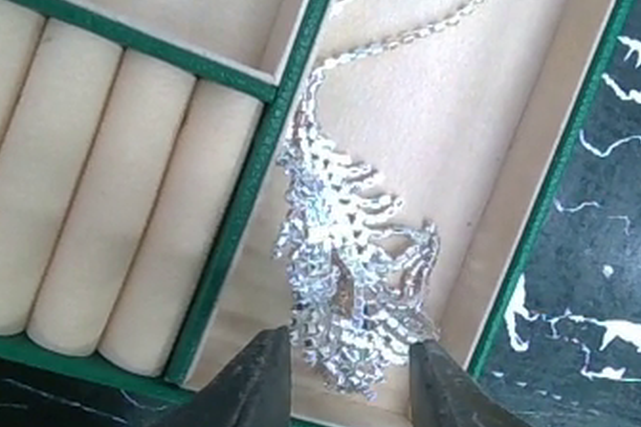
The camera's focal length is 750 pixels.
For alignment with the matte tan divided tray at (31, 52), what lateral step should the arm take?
Left by 6.2 centimeters.
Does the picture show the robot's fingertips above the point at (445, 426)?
Yes.
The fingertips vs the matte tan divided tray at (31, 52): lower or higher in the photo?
Lower.
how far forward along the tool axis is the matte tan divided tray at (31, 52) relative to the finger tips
3.9 centimeters.
